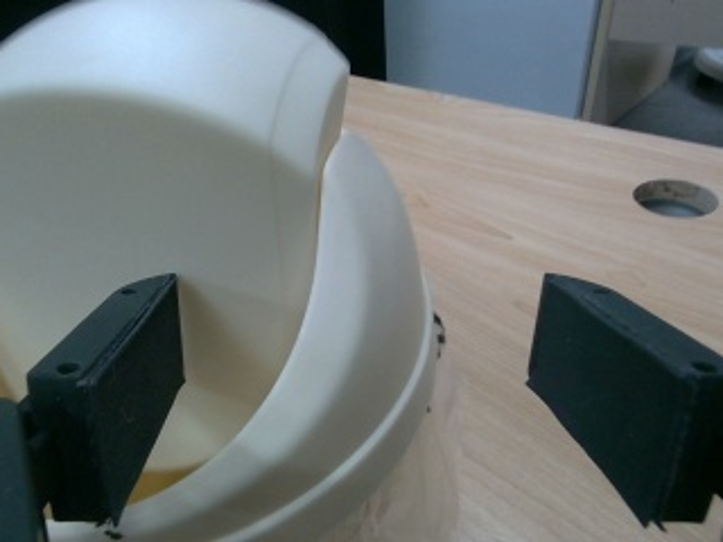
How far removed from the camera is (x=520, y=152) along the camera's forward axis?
0.43 m

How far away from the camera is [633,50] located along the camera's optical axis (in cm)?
154.7

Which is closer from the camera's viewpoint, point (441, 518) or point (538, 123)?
point (441, 518)

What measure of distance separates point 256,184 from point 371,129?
425 mm

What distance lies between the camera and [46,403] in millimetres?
57

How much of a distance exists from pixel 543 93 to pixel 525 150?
1229 millimetres

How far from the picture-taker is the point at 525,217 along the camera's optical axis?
1.190ft

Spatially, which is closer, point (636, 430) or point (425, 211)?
point (636, 430)

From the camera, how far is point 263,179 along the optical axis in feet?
0.34

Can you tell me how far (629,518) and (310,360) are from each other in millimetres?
178

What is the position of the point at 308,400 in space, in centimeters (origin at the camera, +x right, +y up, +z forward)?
(-1.1, -2.5, 9.6)

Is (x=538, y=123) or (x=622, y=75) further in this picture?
(x=622, y=75)

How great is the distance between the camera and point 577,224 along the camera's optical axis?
0.35 metres

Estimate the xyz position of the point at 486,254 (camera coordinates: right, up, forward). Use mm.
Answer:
(83, 11, 337)

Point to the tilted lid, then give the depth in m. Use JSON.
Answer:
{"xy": [132, 179], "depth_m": 0.107}

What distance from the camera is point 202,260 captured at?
0.11m

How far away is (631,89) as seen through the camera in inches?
64.48

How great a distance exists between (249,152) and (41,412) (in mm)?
64
